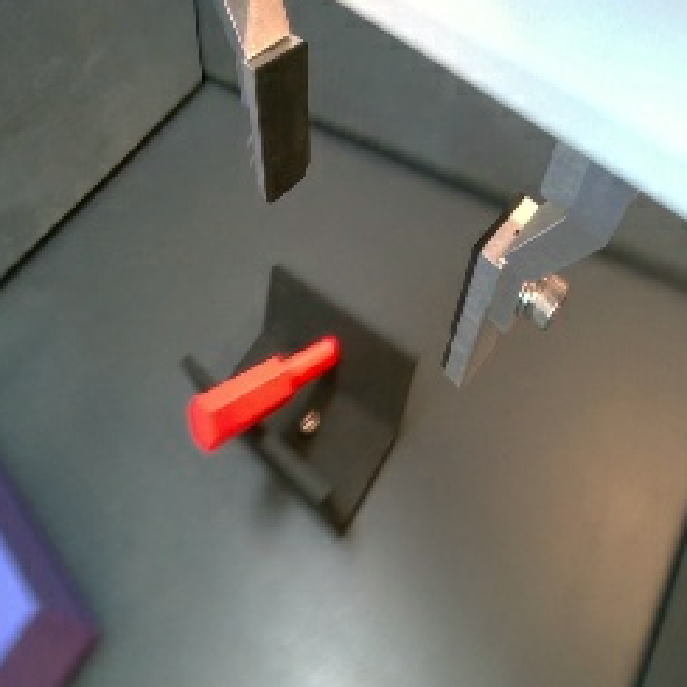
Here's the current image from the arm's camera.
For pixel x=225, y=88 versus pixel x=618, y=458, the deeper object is pixel x=225, y=88.
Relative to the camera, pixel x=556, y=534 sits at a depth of 239 mm.
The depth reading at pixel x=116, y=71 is 473 mm.
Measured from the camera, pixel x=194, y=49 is 518 mm away.
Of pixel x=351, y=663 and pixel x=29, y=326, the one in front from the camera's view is pixel x=351, y=663.
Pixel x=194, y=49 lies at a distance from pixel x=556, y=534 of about 530 mm.
